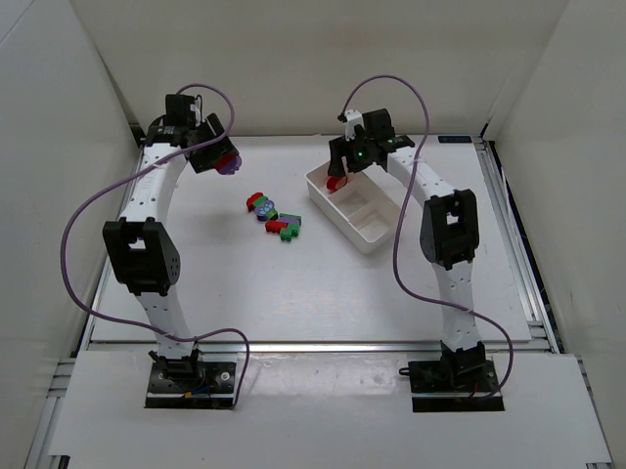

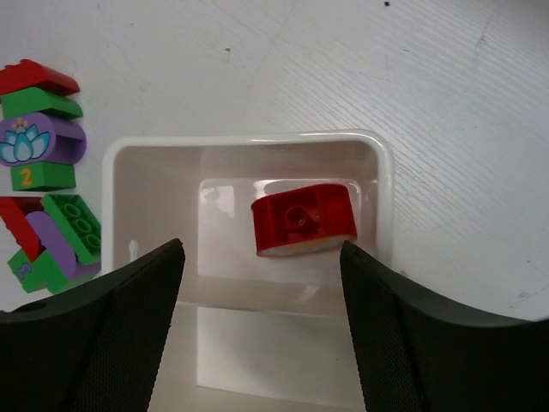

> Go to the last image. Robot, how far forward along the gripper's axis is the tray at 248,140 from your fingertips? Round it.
4cm
